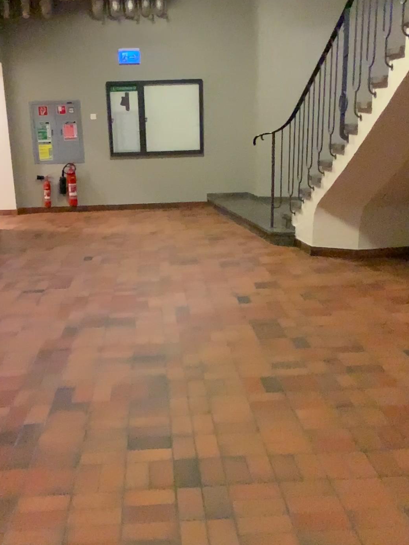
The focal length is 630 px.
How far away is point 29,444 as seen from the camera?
278cm

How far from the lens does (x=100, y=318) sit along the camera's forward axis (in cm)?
461

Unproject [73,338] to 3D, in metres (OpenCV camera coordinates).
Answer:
(-0.88, 0.44, 4.17)

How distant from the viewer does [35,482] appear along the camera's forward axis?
2483mm

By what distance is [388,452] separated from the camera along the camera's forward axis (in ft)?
8.75

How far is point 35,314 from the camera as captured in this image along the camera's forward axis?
470cm

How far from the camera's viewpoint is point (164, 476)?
2517 millimetres

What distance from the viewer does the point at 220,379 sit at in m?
3.47

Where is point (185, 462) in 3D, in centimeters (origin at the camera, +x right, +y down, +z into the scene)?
(-8, 80, 262)

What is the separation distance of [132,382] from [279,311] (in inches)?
61.5

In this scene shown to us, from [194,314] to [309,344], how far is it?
39.2 inches

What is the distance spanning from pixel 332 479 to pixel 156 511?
2.33 ft

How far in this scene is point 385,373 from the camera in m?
3.49

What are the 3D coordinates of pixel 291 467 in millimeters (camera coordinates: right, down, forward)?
(354, 798, 2565)

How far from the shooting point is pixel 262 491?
7.89 feet
